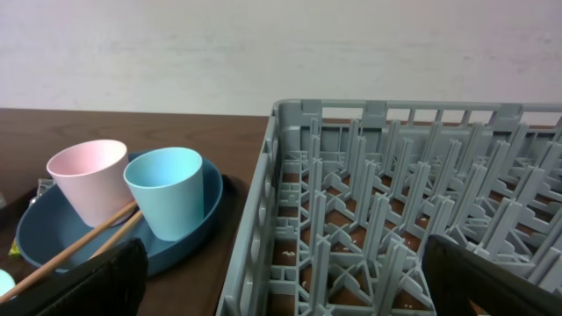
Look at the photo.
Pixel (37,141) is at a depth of 53.1 cm.
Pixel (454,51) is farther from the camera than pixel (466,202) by 23.1 cm.
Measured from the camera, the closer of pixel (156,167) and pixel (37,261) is pixel (37,261).
